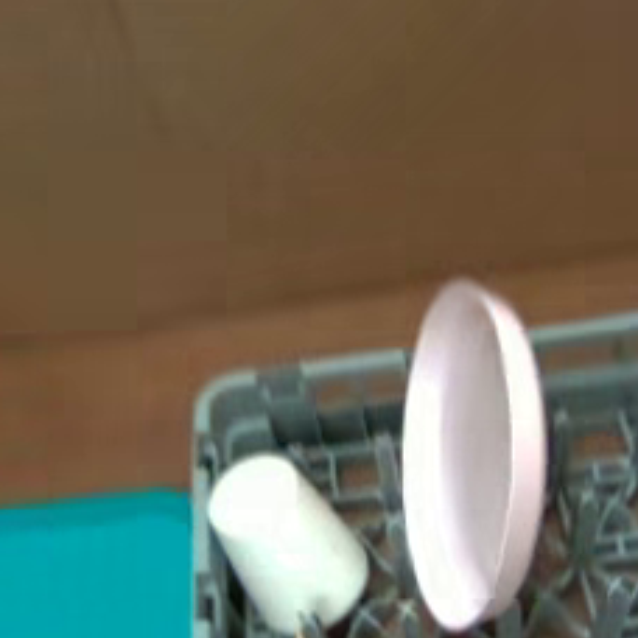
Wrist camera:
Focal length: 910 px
Quick one: depth of the cup located at [292, 547]? Report lengths in centimetres. Return JSON.
Answer:
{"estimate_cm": 50.1}
gripper aperture needed for the cup located at [292, 547]? Report lengths in centimetres. Return JSON.
Answer:
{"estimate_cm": 6.1}
What size is the cup located at [292, 547] along its longest edge? Report lengths in centimetres. Return JSON.
Answer:
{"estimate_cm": 10.3}
